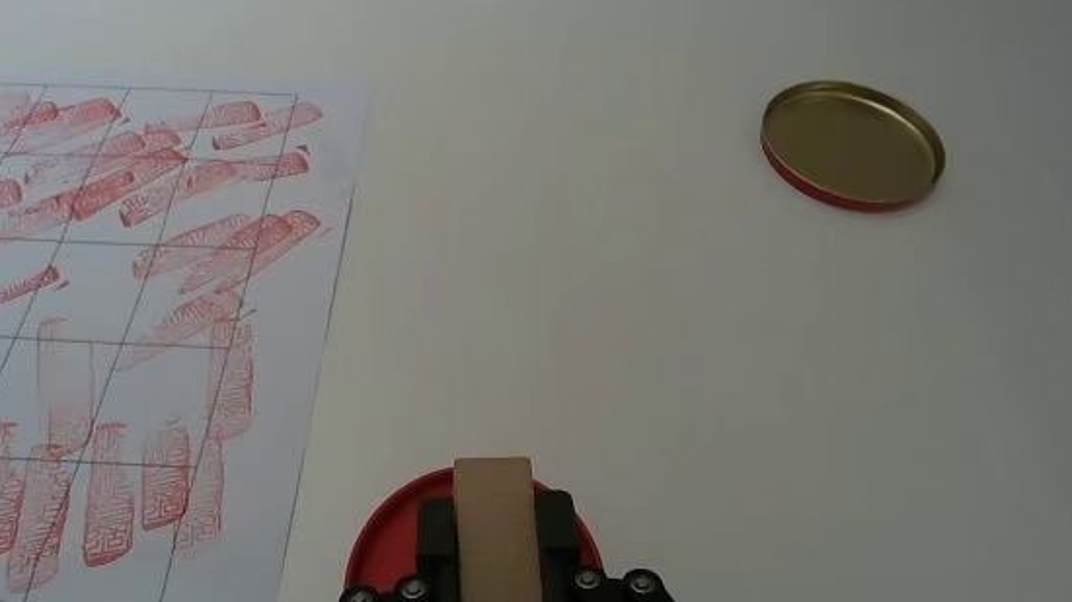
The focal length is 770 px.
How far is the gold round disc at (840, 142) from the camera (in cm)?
29.5
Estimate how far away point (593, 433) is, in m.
0.234
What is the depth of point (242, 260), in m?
0.263
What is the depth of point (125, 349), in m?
0.242
